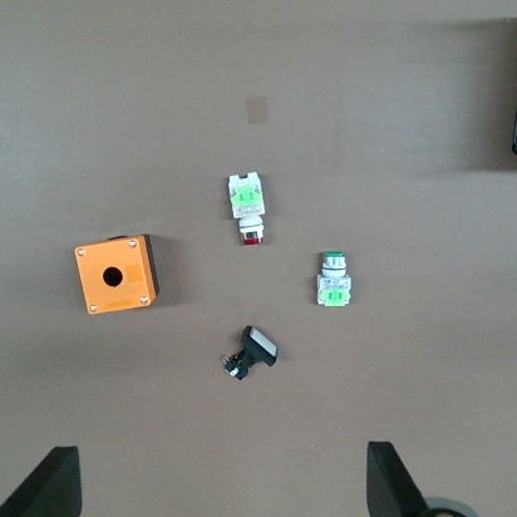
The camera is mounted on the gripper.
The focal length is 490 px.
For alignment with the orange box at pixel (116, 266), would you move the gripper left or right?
left

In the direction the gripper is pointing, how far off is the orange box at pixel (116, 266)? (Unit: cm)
about 37.2 centimetres

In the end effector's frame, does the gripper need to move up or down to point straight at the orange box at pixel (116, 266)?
up

